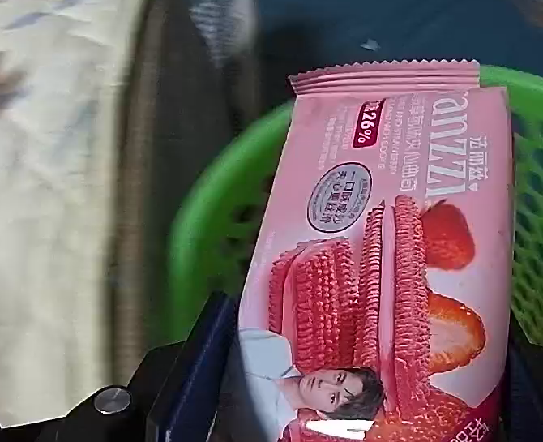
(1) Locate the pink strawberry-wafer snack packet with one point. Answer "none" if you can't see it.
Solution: (391, 293)
